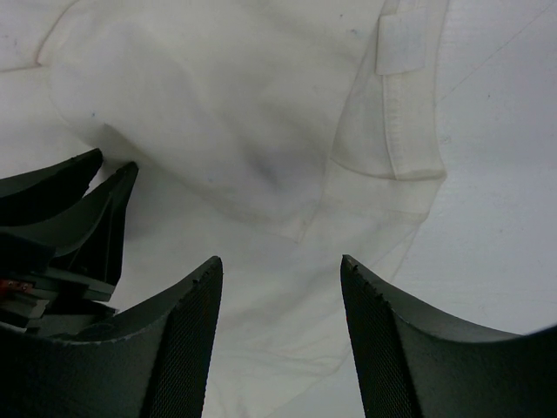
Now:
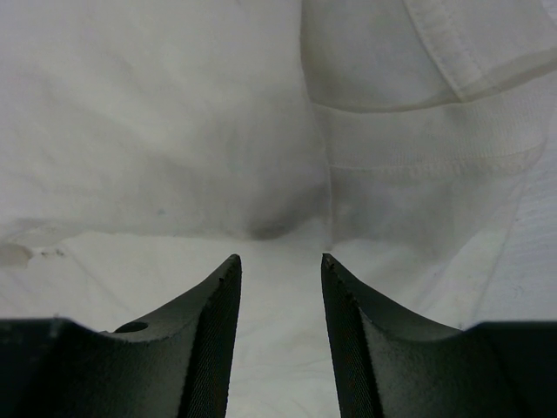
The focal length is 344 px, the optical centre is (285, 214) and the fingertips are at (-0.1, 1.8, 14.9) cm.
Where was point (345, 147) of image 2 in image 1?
[334, 183]
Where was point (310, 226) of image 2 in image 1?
[294, 224]
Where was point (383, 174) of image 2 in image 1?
[348, 206]
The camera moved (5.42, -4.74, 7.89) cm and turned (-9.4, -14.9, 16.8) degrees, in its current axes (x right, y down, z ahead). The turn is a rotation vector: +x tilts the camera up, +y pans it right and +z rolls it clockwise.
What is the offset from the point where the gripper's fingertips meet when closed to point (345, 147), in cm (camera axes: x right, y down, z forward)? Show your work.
In image 1: (334, 183)
Lens distortion: small
Without the rotation = (334, 183) rotated by (9.4, 14.9, -16.8) degrees = (412, 92)
Parallax in x = 412 − 345 = 67 px
Pixels from centre = 412 − 285 = 127 px
Depth = (focal length × move right − pixels from centre × move ahead) / parallax = (344 × 5.42 − 127 × 7.89) / 67 = (1864.48 − 1002.03) / 67 = 862.45 / 67 = 12.9 cm
Right of the camera = (x − centre x) × depth / focal length = (345 − 285) × 12.9 / 344 = 2.2 cm
Down from the camera = (y − centre y) × depth / focal length = (147 − 214) × 12.9 / 344 = -2.5 cm
Offset = (right, down, depth) − fingertips = (2.2, -2.5, 12.9) − (-0.1, 1.8, 14.9) = (2.3, -4.3, -2.0) cm
Would closing now pinch that exact spot? no
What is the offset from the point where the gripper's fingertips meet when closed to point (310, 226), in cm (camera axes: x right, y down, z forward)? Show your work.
In image 1: (294, 224)
Lens distortion: small
Without the rotation = (294, 224) rotated by (9.4, 14.9, -16.8) degrees = (380, 150)
Parallax in y = 150 − 226 = -76 px
Pixels from centre = 150 − 214 = -64 px
Depth = (focal length × move down − pixels from centre × move ahead) / parallax = (344 × (-4.74) − (-64) × 7.89) / (-76) = (-1630.56 − (-504.96)) / (-76) = -1125.6 / (-76) = 14.8 cm
Right of the camera = (x − centre x) × depth / focal length = (310 − 285) × 14.8 / 344 = 1.1 cm
Down from the camera = (y − centre y) × depth / focal length = (226 − 214) × 14.8 / 344 = 0.5 cm
Offset = (right, down, depth) − fingertips = (1.1, 0.5, 14.8) − (-0.1, 1.8, 14.9) = (1.2, -1.3, -0.1) cm
Would closing now pinch that exact spot? maybe
